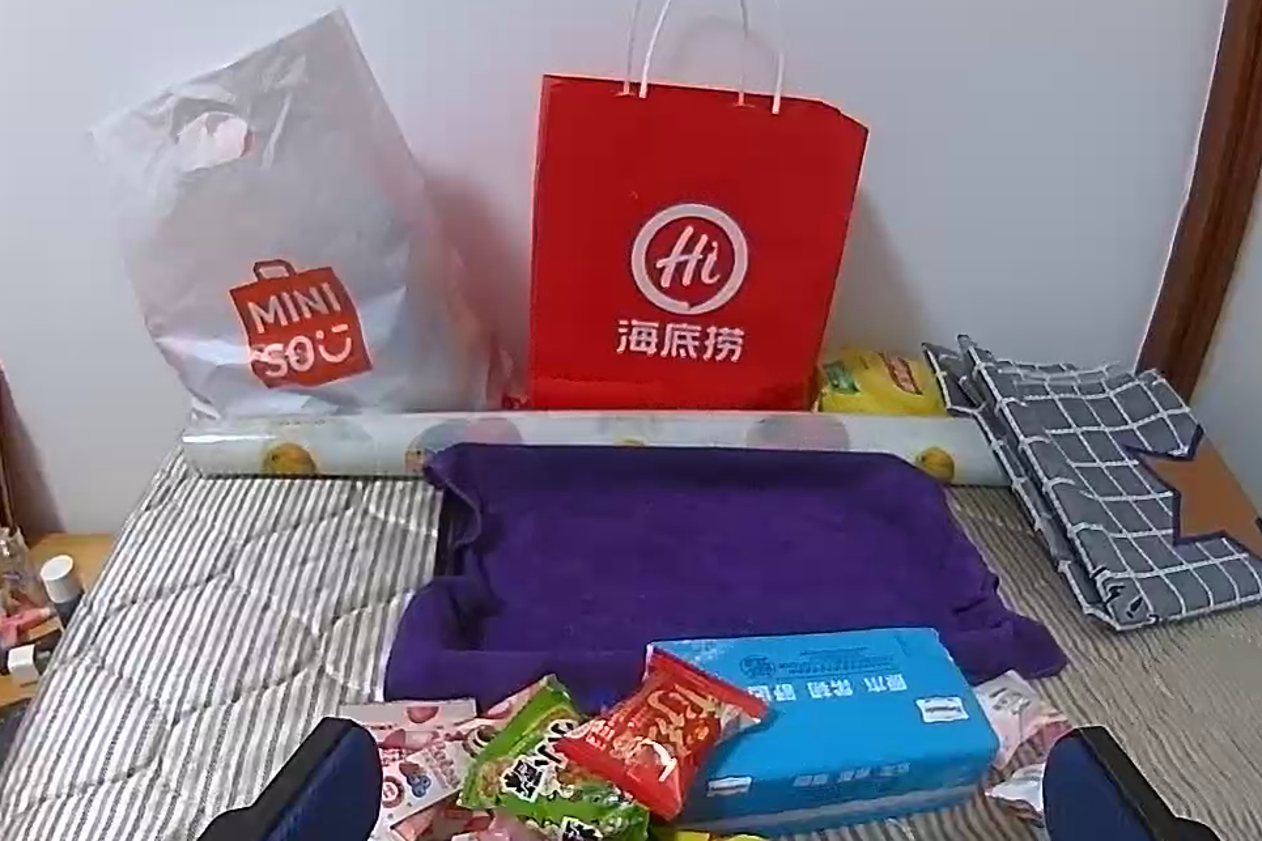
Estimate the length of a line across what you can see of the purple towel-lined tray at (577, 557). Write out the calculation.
True size ≈ 34.0 cm
Edge pixels: (437, 574), (995, 581)
Size in pixels = √((995 − 437)² + (581 − 574)²) = 558 px
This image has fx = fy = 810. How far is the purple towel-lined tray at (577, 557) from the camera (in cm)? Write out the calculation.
Distance from the camera = focal length × true size / size in pixels = 810 × 34.0 / 558 = 49.4 cm
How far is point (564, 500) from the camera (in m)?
0.548
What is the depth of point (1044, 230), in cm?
73.9
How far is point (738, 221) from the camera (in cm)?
55.7
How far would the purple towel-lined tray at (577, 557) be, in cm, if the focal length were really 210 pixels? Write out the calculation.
Distance from the camera = focal length × true size / size in pixels = 210 × 34.0 / 558 = 12.8 cm
